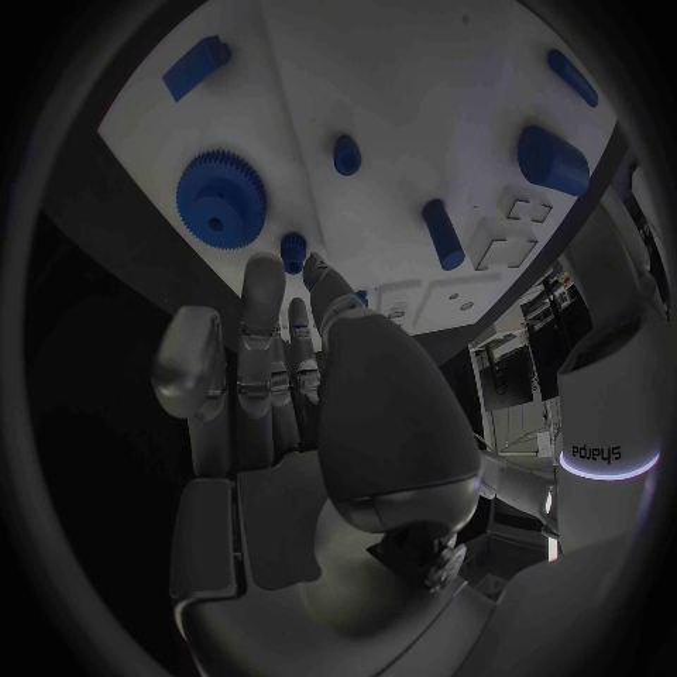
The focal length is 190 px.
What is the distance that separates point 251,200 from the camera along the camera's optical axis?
10.0 cm

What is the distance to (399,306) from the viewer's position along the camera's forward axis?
0.242m

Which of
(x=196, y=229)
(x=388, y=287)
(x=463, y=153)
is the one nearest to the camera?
(x=463, y=153)

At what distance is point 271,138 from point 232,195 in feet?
0.115

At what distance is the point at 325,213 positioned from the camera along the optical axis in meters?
0.116

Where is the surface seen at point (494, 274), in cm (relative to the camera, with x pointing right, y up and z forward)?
(20.9, 6.6, 19.1)

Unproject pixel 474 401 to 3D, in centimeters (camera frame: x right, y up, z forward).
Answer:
(109.2, -40.2, 121.0)

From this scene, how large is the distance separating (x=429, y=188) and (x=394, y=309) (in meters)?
0.157

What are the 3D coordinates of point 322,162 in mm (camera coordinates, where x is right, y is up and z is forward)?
(-7, 75, 86)

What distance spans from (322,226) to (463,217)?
12.1 cm

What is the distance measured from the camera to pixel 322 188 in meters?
0.099

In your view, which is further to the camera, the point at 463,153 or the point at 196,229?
the point at 196,229

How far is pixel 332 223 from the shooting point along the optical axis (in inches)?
4.84

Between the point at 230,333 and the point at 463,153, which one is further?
the point at 230,333

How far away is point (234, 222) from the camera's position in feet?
0.332

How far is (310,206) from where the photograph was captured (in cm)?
12.2

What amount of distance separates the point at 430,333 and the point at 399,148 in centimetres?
34.2

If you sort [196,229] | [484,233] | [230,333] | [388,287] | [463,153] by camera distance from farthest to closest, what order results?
[230,333]
[388,287]
[484,233]
[196,229]
[463,153]

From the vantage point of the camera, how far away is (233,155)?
0.270ft

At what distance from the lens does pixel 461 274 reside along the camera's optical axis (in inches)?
7.77

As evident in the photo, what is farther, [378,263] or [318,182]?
[378,263]

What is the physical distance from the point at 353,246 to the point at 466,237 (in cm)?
11.5

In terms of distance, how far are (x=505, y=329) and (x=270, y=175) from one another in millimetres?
1636
